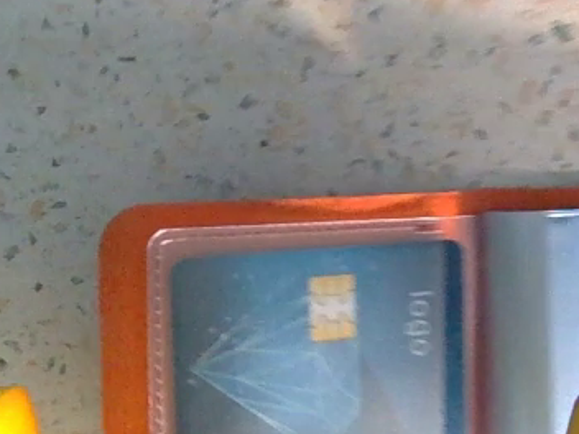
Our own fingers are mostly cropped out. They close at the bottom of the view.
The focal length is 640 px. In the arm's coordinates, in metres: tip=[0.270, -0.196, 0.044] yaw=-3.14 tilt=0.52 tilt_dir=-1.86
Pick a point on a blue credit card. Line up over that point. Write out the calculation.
Blue credit card: at (308, 408)
Spot straight below the gripper: (279, 381)
Error right in the picture ≈ 0.005 m
Error up in the picture ≈ -0.005 m
Picture right, in the arm's axes = (cos(yaw), sin(yaw)) = (cos(-3.14), sin(-3.14)) = (-1.000, -0.002)
Picture up, in the arm's axes = (-sin(yaw), cos(yaw)) = (0.002, -1.000)
Move = error right * picture right + error up * picture up = 0.005 * (-1.000, -0.002) + (-0.005) * (0.002, -1.000) = (-0.005, 0.005) m
New position = tip + move = (0.270, -0.196) + (-0.005, 0.005) = (0.265, -0.191) m
Length of the move = sqrt((-0.005)^2 + 0.005^2) = 0.007 m
Lined up before the move (within 0.02 m)? 0.007 < 0.02, so yes
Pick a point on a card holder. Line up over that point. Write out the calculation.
Card holder: at (124, 342)
Spot straight below the gripper: (279, 381)
Error right in the picture ≈ -0.028 m
Error up in the picture ≈ 0.007 m
Picture right, in the arm's axes = (cos(yaw), sin(yaw)) = (cos(-3.14), sin(-3.14)) = (-1.000, -0.002)
Picture up, in the arm's axes = (-sin(yaw), cos(yaw)) = (0.002, -1.000)
Move = error right * picture right + error up * picture up = -0.028 * (-1.000, -0.002) + 0.007 * (0.002, -1.000) = (0.028, -0.007) m
New position = tip + move = (0.270, -0.196) + (0.028, -0.007) = (0.298, -0.203) m
Length of the move = sqrt(0.028^2 + (-0.007)^2) = 0.029 m
Lined up before the move (within 0.02 m)? 0.029 >= 0.02, so no
